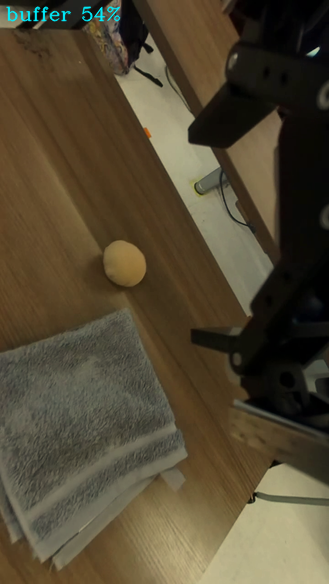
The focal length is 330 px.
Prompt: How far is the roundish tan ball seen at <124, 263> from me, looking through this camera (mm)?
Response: 356 mm

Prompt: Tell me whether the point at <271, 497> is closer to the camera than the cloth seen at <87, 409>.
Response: no

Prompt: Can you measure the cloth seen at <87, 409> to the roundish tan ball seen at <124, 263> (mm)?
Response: 150 mm

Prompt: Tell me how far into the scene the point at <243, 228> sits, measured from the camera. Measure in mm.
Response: 1653 mm

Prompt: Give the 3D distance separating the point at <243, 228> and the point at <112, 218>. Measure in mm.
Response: 1358 mm

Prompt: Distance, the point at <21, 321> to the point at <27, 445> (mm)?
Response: 106 mm

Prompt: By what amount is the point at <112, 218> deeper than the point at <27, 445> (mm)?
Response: 124 mm

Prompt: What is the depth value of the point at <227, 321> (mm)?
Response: 466 mm

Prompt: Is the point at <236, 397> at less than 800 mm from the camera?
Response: yes

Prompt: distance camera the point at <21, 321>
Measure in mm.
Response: 308 mm

